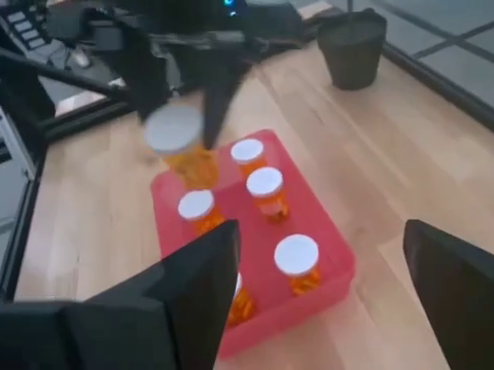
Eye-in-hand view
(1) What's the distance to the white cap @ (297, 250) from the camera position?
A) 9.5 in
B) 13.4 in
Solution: B
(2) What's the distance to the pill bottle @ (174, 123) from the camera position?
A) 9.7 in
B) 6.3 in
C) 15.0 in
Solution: A
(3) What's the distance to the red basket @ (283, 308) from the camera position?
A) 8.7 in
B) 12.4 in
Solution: B
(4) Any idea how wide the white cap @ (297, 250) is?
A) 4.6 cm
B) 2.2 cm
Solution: A
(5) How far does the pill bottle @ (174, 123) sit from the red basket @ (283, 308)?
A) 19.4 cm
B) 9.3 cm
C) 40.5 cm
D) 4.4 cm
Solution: A
